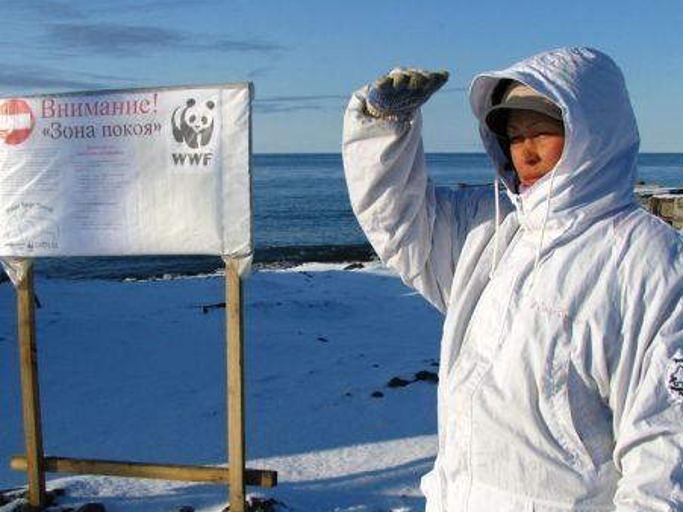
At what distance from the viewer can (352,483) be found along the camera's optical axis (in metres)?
5.02

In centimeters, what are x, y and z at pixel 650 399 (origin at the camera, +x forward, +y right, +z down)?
(174, 69, 32)

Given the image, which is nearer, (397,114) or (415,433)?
(397,114)

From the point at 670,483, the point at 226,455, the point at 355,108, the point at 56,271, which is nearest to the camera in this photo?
the point at 670,483

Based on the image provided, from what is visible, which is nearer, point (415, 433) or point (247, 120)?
point (247, 120)

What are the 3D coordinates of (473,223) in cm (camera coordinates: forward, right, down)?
(248, 41, -10)

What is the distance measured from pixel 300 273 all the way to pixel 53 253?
11.1 metres

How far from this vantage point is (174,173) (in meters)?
4.20

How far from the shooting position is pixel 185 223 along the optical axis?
13.8ft

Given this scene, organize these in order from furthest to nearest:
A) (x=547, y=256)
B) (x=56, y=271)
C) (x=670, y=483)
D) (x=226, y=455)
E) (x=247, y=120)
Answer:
(x=56, y=271)
(x=226, y=455)
(x=247, y=120)
(x=547, y=256)
(x=670, y=483)

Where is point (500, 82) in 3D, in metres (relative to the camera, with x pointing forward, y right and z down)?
(2.31, 0.46, -0.50)

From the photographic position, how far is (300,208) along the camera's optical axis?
48.6 metres

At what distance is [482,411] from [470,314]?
318 mm

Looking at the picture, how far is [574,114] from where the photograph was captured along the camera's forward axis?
1.94m

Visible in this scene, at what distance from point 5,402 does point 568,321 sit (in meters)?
6.18

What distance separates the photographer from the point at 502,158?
2462mm

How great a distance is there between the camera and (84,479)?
4.98 m

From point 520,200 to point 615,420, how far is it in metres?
0.67

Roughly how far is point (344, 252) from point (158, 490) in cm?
2385

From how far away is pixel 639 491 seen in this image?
67.8 inches

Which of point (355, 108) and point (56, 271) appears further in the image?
point (56, 271)

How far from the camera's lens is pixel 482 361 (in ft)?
6.69

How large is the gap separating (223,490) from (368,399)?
2.08 metres
